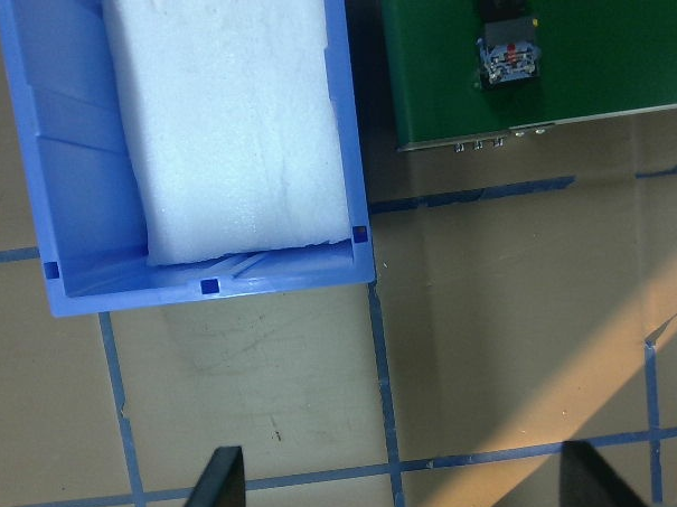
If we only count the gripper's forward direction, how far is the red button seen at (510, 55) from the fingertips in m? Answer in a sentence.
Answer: In the pointing direction, the distance still to close between the jaws and the red button seen at (510, 55) is 0.217m.
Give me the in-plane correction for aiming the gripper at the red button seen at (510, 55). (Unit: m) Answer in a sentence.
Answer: The horizontal and vertical correction to target the red button seen at (510, 55) is 0.091m right and 0.182m up.
